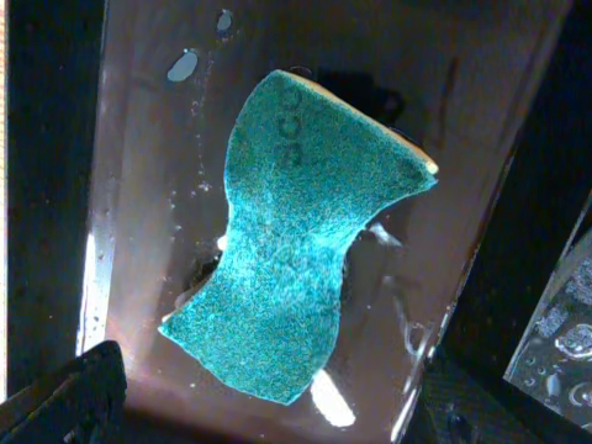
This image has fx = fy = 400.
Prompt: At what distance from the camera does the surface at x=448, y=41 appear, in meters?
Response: The surface at x=448, y=41 sits about 0.149 meters away.

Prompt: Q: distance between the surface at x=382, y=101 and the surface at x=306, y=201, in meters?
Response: ~0.053 meters

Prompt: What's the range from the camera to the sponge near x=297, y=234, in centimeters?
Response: 14.3 centimeters.

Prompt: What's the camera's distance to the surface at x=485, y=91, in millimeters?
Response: Approximately 154 millimeters.

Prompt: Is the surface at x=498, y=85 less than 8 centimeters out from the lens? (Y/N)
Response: N

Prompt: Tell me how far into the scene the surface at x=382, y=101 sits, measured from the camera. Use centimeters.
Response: It's 15.7 centimeters away.

